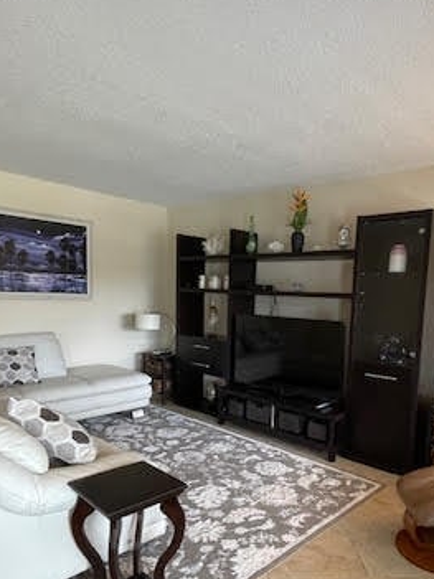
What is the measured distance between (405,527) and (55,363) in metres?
3.54

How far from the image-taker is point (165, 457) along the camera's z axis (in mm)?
3263

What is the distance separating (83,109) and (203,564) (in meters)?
2.73

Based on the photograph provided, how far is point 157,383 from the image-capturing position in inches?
200

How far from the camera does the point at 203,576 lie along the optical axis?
1.85 metres

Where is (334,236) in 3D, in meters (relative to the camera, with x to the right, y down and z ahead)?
(1.14, -0.46, 4.05)

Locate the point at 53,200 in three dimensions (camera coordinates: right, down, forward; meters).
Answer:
(-1.68, -0.86, 4.84)

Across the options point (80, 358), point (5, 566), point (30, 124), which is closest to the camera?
point (5, 566)

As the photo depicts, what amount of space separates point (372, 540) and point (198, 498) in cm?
110

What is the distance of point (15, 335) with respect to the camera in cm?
432

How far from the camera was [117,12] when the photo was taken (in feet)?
6.31

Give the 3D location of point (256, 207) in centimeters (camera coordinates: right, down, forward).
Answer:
(46, -83, 475)

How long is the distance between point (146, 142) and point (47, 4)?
1.50m

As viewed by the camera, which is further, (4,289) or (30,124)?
(4,289)

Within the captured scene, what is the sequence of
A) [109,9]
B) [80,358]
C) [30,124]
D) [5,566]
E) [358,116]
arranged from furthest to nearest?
[80,358], [30,124], [358,116], [109,9], [5,566]

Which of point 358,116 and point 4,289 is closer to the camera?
point 358,116

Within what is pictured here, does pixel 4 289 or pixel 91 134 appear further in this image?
pixel 4 289

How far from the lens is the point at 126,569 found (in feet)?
6.28

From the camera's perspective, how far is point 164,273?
5.78 metres

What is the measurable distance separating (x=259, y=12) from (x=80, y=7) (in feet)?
2.31

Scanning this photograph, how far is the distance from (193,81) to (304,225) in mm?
1962

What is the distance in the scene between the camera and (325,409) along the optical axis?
11.1 feet

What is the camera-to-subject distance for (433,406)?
3.03m
